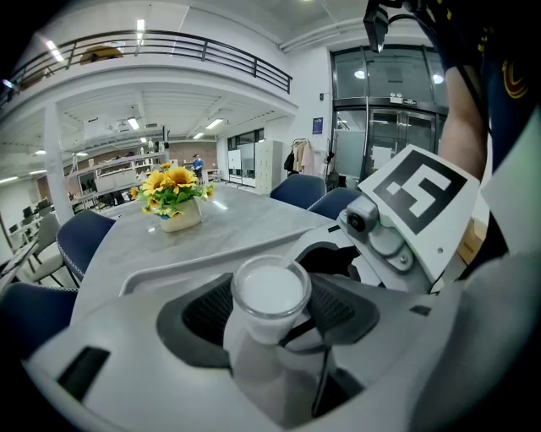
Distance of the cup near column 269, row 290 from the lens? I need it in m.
Around 0.083 metres
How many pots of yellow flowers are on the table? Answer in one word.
One
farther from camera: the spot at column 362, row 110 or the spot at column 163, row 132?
The spot at column 362, row 110
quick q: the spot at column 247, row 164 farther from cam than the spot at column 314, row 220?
Yes
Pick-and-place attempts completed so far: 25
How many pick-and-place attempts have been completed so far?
So far, 25 pick-and-place attempts have been completed.
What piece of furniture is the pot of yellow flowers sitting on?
A grey table
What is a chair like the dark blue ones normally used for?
It is used for sitting on.
